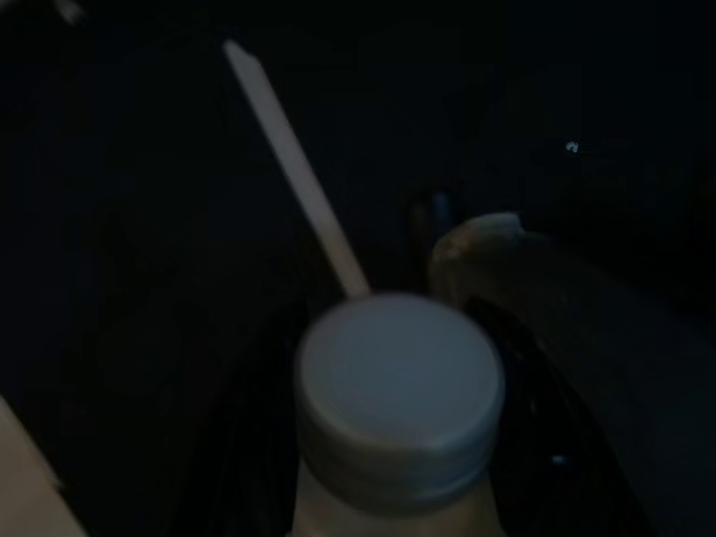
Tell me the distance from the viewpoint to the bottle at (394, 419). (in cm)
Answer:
6.7 cm
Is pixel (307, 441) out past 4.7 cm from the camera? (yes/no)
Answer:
yes
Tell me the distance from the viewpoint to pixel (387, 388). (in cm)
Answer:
7.1 cm
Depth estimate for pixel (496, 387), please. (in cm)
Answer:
7.2 cm
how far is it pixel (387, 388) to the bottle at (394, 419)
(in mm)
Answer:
5 mm
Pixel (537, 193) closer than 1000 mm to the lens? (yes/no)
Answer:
yes
